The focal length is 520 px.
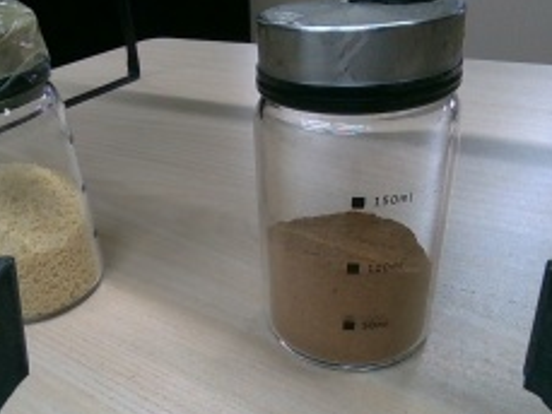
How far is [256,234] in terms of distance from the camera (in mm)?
251

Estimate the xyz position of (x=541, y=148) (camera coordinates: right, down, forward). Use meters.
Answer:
(0.155, -0.034, 0.328)

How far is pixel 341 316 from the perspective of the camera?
0.532 feet

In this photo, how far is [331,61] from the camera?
12.8 centimetres

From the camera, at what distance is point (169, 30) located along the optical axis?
1274 mm

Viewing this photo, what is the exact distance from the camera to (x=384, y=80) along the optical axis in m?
0.129

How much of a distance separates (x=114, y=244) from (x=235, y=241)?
0.059m

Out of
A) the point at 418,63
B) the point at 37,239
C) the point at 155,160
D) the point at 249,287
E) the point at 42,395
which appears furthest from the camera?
the point at 155,160

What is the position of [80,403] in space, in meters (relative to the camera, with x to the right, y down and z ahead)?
(-0.064, 0.065, 0.162)

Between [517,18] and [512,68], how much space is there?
3.894ft

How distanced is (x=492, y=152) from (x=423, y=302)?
18.3 cm

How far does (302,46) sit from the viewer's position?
13.0cm

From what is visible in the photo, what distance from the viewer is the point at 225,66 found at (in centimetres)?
52.6

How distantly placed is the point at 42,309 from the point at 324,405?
113mm

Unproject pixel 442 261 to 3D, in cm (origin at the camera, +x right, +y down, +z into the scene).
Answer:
(7.0, 2.3, 22.9)

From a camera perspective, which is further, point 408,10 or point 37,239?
point 37,239

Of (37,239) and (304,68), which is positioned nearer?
(304,68)

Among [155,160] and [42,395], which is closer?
[42,395]

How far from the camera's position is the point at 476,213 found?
0.263m

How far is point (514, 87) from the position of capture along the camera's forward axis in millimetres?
429

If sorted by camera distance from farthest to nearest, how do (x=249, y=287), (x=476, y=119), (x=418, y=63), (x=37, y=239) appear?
(x=476, y=119) → (x=249, y=287) → (x=37, y=239) → (x=418, y=63)

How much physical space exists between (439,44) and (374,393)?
0.105 metres

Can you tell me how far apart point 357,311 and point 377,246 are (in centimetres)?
2.4
